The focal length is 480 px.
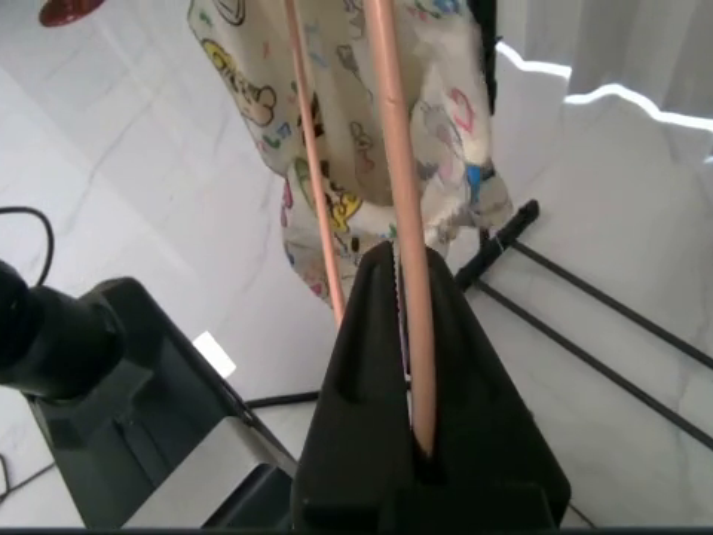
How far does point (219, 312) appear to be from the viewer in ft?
4.234

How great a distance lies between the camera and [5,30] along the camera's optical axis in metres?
2.492

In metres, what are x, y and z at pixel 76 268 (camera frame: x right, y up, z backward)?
(-0.875, -0.001, -1.485)

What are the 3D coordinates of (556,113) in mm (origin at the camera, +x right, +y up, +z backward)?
(581, 450, -1389)

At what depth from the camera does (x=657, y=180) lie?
1.199m

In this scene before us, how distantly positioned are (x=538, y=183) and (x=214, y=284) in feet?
3.046

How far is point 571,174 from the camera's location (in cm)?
127.1

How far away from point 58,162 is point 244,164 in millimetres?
797

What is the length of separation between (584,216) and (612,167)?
0.178 meters

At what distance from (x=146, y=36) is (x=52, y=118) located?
0.562m

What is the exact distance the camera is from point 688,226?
43.97 inches

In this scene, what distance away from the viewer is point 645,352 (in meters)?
0.990

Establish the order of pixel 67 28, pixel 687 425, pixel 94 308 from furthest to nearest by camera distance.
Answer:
1. pixel 67 28
2. pixel 687 425
3. pixel 94 308

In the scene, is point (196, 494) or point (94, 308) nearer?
point (196, 494)

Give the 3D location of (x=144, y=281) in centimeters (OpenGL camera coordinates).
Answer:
(-62.1, -4.0, -140.0)

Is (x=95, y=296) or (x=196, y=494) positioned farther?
(x=95, y=296)

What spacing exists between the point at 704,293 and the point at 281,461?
1054 mm

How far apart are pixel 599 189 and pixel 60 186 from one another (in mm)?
1772

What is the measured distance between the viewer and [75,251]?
1523mm

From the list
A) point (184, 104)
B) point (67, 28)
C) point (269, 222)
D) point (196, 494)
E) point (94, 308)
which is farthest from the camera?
point (67, 28)

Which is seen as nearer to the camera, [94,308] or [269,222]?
[94,308]

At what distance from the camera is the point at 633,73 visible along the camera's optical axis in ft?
4.245

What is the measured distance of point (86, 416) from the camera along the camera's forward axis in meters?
0.411
